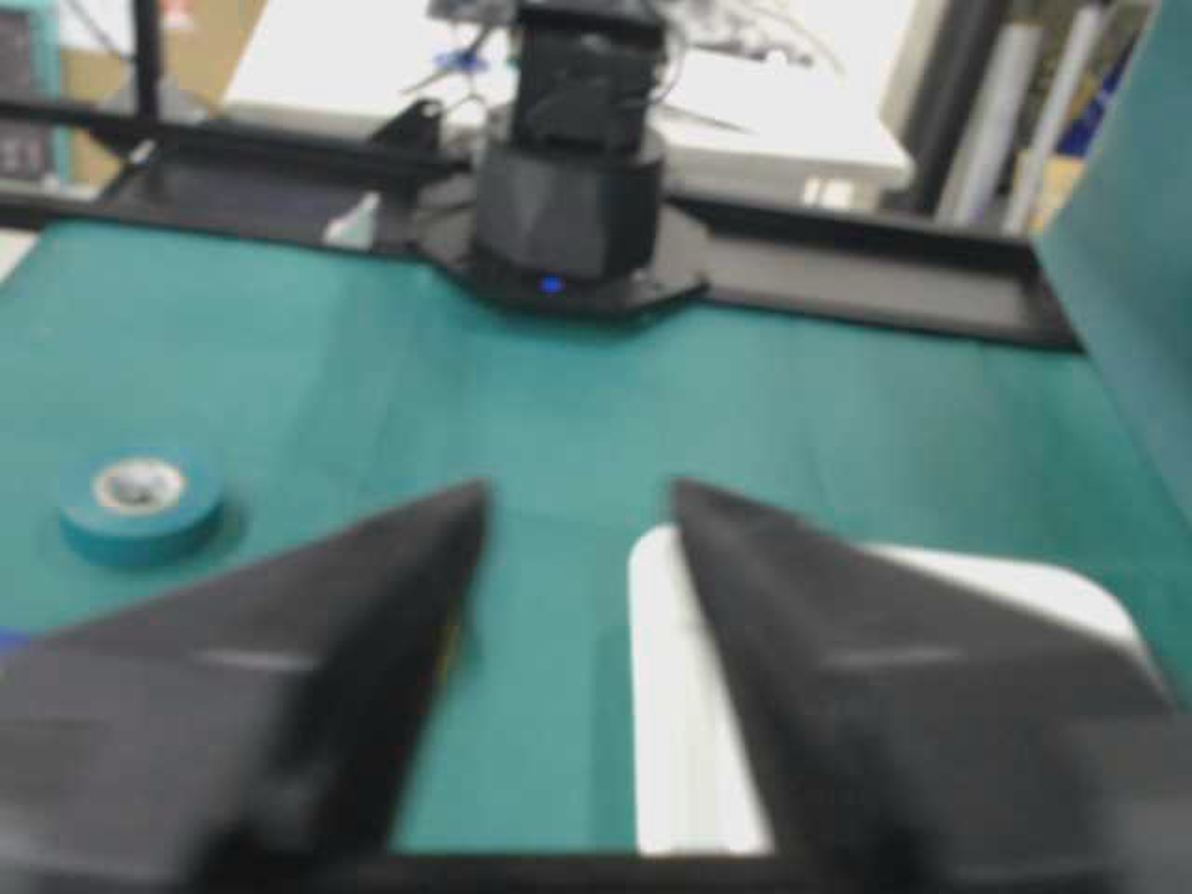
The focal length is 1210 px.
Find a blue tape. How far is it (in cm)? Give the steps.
Location: (105, 535)
Endpoints: (60, 505), (220, 505)
Size in the image = 220 - 60 = 160 px
Real size: about 6.6 cm
Depth = focal length * real size / size in the image = 1210 * 6.6 / 160 = 49.9 cm
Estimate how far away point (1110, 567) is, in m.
0.632
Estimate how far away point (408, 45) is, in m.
1.397
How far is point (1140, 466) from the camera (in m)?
0.727
